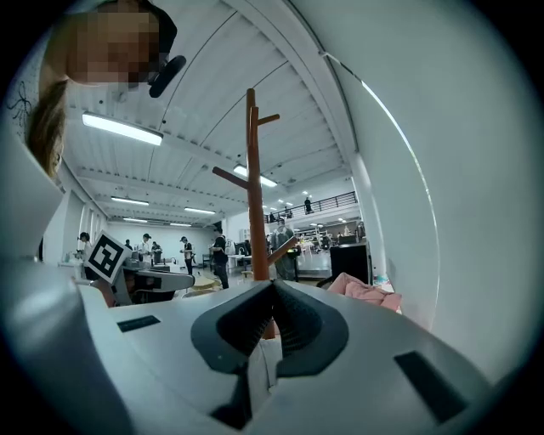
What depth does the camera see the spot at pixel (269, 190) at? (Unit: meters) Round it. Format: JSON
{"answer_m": 3.92}
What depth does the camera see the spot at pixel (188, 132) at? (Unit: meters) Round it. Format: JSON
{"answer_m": 1.57}
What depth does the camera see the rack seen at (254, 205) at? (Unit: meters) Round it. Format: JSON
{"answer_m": 0.27}
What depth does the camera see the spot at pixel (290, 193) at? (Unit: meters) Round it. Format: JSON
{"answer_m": 3.92}
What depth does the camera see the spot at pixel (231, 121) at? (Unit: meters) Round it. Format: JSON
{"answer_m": 1.55}
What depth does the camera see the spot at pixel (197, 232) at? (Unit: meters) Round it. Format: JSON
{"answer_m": 4.71}
